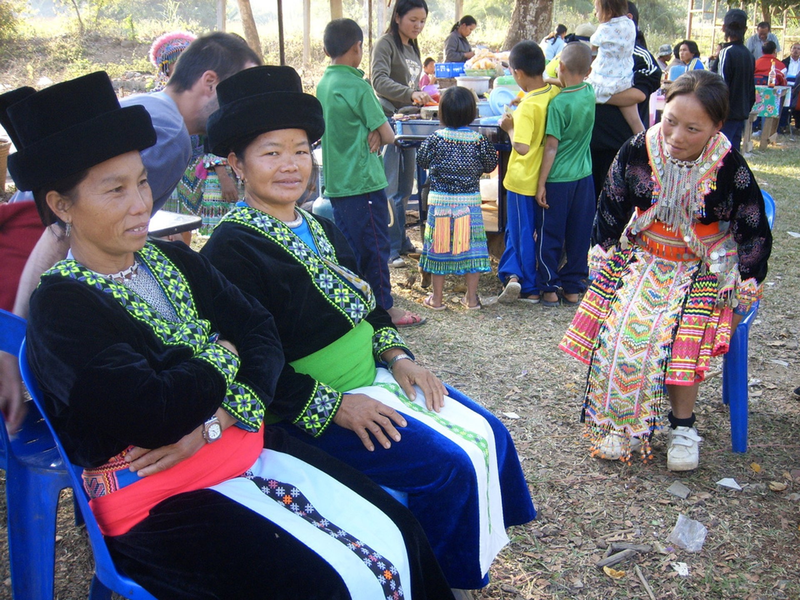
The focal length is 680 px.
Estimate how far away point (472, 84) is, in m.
6.887
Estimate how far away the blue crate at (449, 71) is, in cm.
780.1
